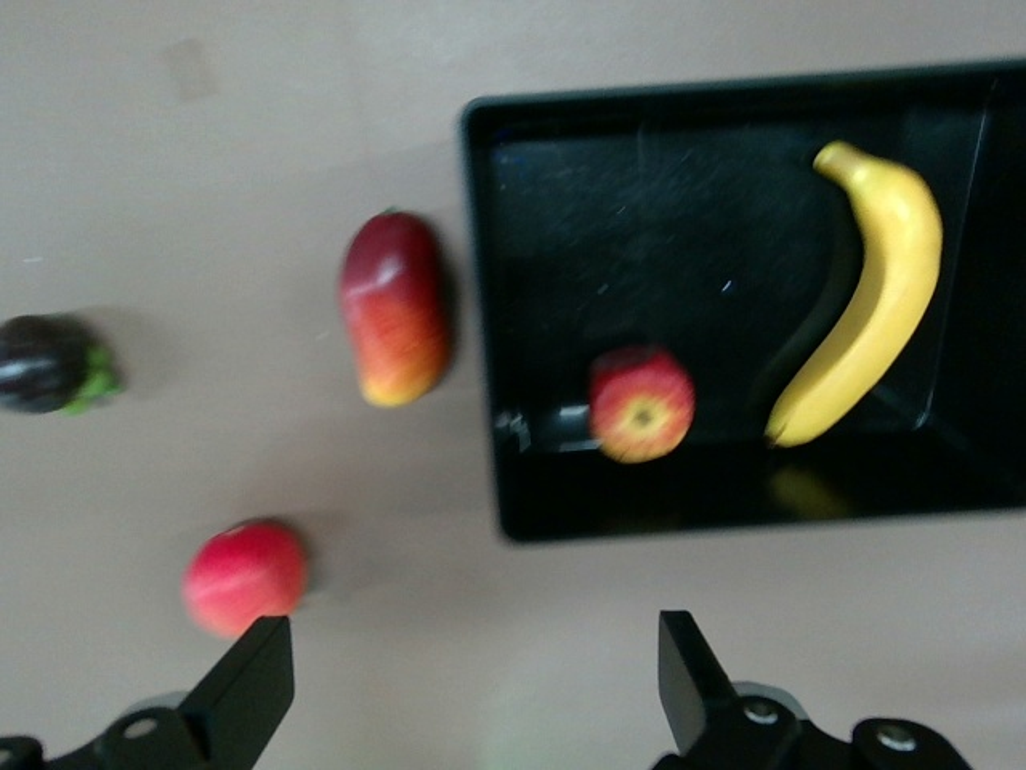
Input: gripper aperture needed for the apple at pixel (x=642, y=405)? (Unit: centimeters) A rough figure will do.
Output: The apple at pixel (x=642, y=405): about 6 centimeters.
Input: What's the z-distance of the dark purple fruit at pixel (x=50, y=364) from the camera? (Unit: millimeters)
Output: 380 millimeters or so.
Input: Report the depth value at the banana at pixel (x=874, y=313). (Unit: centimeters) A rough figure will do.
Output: Around 38 centimeters.
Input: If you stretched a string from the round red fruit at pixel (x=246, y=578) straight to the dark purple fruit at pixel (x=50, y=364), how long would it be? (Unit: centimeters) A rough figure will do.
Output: My estimate is 18 centimeters.
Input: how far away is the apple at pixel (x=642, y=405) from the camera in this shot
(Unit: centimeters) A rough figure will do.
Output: It's roughly 37 centimeters from the lens.
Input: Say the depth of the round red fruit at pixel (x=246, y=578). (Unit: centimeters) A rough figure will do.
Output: The depth is 42 centimeters.
